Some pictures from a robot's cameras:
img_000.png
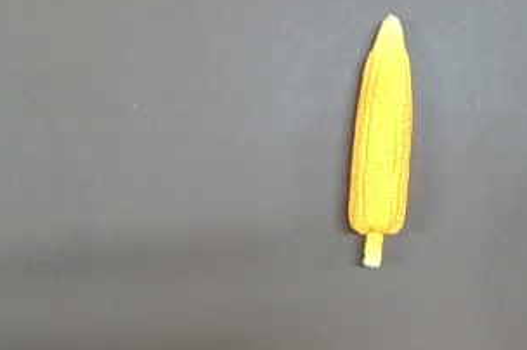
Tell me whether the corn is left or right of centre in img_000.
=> Right.
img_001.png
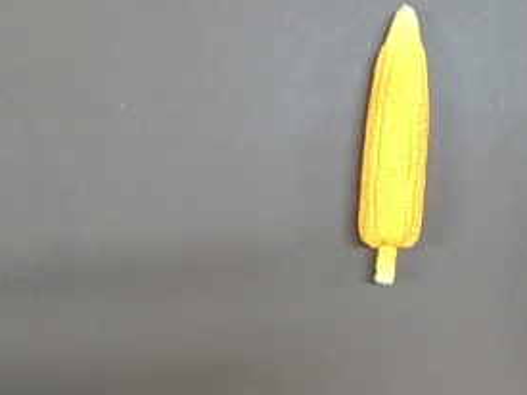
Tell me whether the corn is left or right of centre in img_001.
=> Right.
